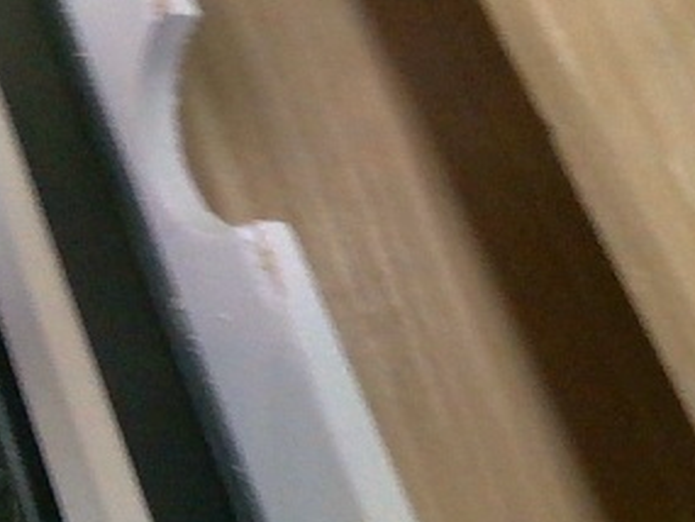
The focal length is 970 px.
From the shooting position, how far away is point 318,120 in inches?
11.14

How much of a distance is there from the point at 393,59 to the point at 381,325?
100mm

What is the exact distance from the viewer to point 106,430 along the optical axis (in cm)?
17.7

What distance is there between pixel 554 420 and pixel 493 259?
0.052 meters

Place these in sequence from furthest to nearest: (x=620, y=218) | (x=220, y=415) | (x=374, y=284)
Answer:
(x=374, y=284)
(x=620, y=218)
(x=220, y=415)

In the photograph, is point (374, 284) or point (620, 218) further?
point (374, 284)

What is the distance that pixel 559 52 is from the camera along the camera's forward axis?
8.23 inches

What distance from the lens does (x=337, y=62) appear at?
11.81 inches

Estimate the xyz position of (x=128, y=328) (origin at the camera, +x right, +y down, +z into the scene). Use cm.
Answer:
(-3.9, 1.2, 17.0)

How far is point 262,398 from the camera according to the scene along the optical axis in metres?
0.152

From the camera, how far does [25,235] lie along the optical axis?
191 mm

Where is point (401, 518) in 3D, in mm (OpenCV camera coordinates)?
(8, 37, 141)

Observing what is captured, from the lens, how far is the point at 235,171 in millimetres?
256

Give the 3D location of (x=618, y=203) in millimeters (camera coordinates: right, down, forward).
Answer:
(55, -12, 200)

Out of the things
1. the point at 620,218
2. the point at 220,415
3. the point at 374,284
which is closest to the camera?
the point at 220,415

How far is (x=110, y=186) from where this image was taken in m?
0.170

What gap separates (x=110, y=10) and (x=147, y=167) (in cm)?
2.8

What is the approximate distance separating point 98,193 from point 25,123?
0.090ft

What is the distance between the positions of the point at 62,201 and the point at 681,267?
4.79 inches

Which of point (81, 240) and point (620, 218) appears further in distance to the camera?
point (620, 218)

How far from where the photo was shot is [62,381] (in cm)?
18.5

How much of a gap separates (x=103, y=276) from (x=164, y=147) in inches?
1.01
